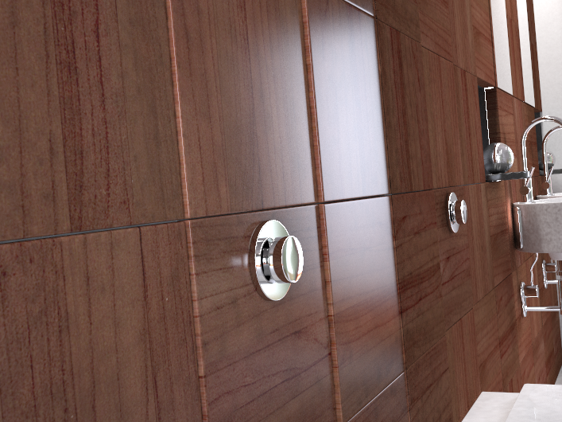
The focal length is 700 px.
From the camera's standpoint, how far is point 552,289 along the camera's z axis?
114cm

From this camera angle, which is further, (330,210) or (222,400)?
(330,210)

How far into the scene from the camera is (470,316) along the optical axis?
120 cm

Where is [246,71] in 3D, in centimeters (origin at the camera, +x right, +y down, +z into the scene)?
(-4, -17, 84)

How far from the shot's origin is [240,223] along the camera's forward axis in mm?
807

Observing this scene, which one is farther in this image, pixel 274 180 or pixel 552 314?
pixel 552 314

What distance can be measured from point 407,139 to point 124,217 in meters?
0.71

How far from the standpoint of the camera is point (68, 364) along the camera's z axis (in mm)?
571

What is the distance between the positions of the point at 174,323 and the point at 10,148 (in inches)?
9.6

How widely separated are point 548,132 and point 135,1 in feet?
2.41

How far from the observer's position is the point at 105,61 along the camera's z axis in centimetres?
63

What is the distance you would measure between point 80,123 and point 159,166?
0.35ft

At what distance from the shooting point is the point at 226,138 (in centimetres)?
79

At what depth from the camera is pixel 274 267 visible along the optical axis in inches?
32.5

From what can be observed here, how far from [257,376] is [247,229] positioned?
6.6 inches

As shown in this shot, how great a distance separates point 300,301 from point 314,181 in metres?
0.17

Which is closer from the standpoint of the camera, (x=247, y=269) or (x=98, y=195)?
(x=98, y=195)

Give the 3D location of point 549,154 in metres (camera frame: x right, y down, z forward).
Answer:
(0.44, -0.09, 1.13)

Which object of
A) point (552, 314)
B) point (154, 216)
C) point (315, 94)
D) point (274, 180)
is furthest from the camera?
point (552, 314)

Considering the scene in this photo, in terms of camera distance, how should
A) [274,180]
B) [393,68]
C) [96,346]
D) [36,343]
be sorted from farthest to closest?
1. [393,68]
2. [274,180]
3. [96,346]
4. [36,343]

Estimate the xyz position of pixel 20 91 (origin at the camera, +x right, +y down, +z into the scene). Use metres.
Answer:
(-0.20, -0.09, 0.54)

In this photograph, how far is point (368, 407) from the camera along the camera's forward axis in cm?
110

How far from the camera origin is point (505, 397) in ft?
3.89
